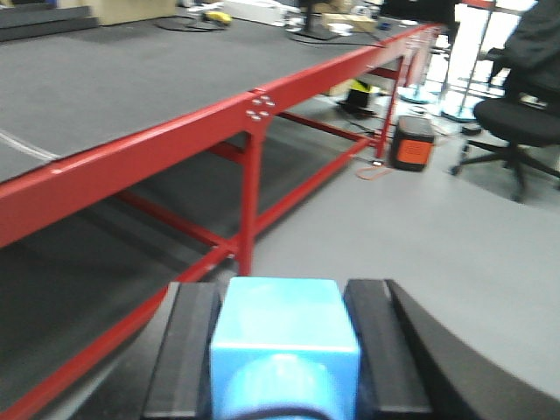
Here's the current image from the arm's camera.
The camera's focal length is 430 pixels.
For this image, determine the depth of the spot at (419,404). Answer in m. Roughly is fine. I'd estimate 0.08 m.
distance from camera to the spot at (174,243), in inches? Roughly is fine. Depth: 73 in.
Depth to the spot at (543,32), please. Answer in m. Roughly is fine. Somewhere near 2.40 m.
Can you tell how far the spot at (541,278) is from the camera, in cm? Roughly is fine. I'd say 182 cm.
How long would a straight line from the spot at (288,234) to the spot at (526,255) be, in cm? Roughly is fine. Around 106 cm.
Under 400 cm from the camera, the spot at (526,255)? yes
